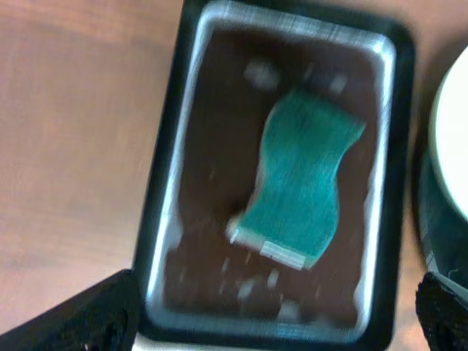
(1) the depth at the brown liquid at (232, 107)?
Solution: 10.7 inches.
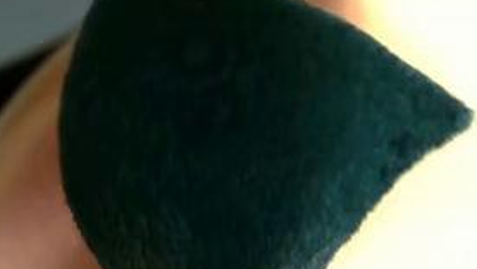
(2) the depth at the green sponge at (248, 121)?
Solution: 3.3 inches.
